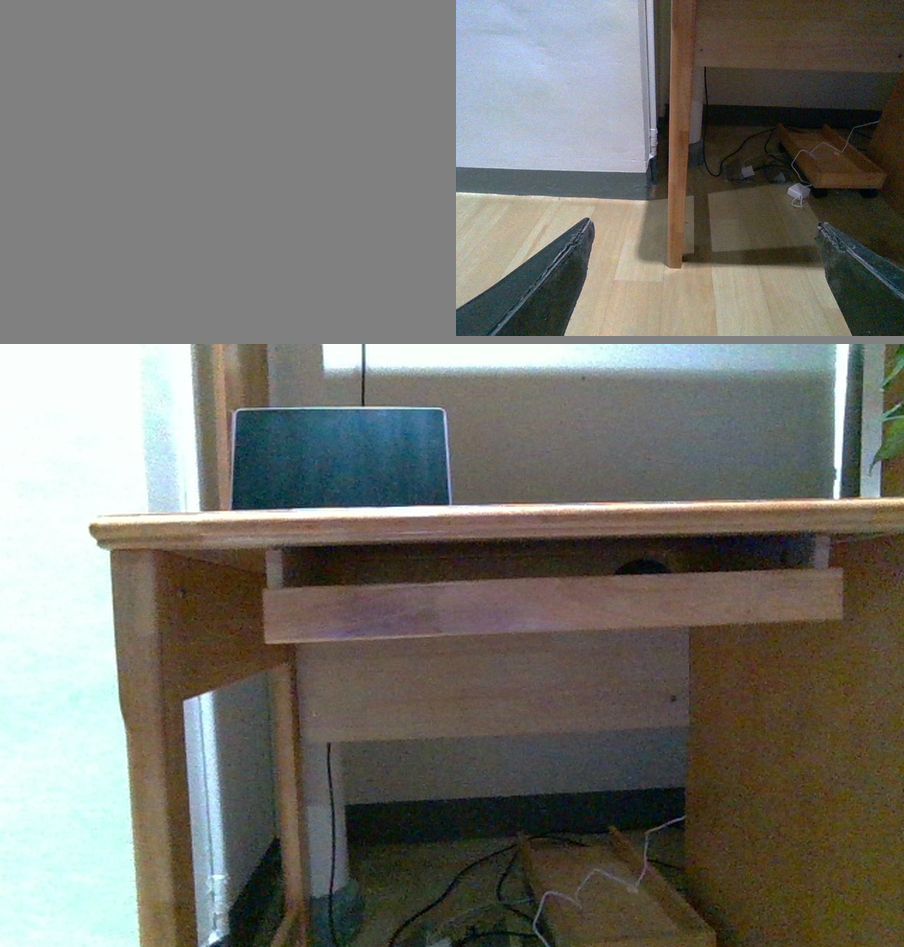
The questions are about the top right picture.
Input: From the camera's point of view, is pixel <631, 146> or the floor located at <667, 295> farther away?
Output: Pixel <631, 146>
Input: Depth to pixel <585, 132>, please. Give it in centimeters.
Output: 86.5 cm
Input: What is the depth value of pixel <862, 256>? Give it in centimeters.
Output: 8.0 cm
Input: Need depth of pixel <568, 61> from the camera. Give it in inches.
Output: 29.5 in
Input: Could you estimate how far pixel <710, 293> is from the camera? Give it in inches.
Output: 26.0 in
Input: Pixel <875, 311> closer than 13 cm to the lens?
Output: Yes
